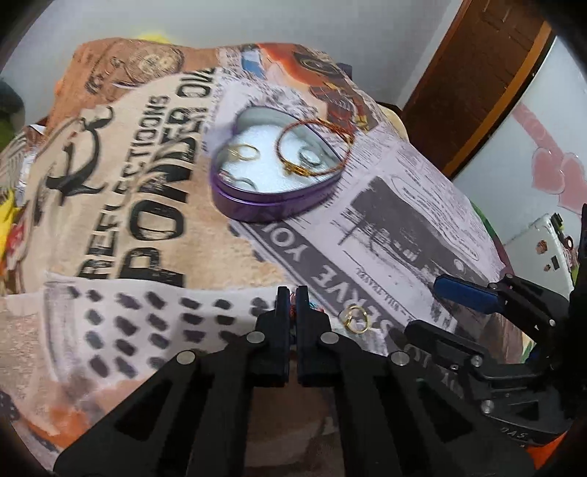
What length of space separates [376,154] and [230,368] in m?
0.253

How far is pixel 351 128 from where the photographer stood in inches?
11.16

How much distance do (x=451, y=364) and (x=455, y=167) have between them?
1232 millimetres

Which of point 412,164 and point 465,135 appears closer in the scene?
point 412,164

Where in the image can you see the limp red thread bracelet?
[292, 312]

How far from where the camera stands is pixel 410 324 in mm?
111

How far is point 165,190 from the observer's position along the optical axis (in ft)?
0.443

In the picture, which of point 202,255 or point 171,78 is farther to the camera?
point 171,78

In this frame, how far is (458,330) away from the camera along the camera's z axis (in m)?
0.134

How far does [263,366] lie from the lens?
0.068m

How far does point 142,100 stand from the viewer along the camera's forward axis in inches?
6.64

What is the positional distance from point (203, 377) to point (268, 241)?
0.104 meters

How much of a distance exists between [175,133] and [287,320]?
185mm

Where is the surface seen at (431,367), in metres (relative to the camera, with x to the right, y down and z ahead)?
(0.098, 0.093, 0.118)

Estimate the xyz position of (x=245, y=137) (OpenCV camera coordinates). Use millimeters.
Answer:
(-40, -83, 173)

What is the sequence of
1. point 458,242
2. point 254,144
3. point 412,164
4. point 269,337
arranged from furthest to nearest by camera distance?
point 412,164 > point 458,242 > point 254,144 > point 269,337

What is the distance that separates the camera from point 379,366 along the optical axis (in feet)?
0.211

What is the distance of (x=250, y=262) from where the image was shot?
14.2 centimetres
